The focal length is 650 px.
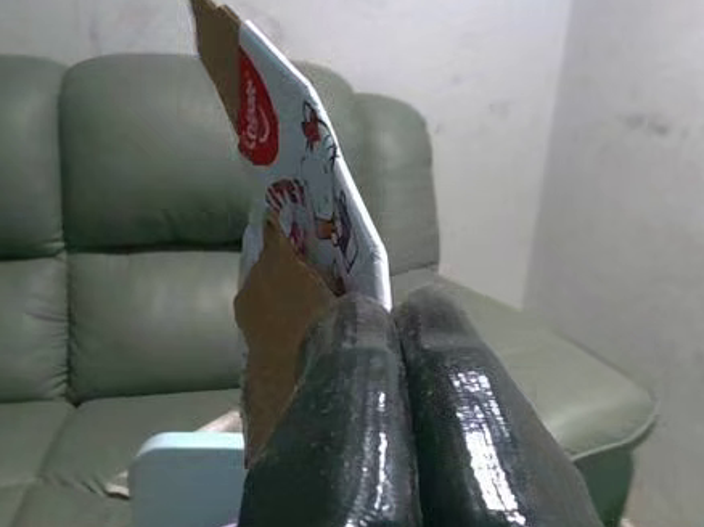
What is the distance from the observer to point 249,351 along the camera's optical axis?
17.5 cm

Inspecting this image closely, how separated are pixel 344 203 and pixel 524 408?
0.07 meters

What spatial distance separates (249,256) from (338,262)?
0.160ft

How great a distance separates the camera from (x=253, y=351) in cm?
17.4

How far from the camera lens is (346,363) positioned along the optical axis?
0.237 ft

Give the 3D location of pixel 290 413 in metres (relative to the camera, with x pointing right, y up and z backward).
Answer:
(-0.007, -0.016, -0.068)

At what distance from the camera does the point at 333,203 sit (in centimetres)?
13.7

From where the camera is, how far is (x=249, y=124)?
158 millimetres

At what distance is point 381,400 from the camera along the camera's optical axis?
0.07 meters

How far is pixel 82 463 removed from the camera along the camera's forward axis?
88.0 centimetres

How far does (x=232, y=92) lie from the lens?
0.16m

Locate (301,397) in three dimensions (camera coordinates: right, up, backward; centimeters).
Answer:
(-0.6, -1.4, -7.0)

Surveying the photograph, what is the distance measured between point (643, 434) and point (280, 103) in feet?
2.75

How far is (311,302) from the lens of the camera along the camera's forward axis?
0.467 feet

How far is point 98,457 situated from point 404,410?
936 mm

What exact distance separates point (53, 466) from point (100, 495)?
102 mm

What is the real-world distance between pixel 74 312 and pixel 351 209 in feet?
3.56

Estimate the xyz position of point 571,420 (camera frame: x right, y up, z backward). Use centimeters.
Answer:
(27.9, -20.0, -83.9)
